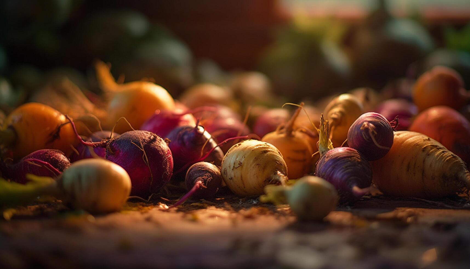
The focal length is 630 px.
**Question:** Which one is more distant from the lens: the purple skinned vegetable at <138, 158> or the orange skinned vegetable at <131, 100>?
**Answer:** the orange skinned vegetable

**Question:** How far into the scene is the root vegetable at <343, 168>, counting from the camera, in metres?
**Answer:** ~0.593 metres

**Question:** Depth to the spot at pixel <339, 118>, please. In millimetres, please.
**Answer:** ~694 millimetres

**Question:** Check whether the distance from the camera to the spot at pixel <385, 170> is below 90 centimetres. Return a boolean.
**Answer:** true

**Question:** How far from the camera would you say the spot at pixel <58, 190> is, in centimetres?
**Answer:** ~55.3 centimetres

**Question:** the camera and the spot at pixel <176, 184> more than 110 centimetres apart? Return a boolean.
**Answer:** false

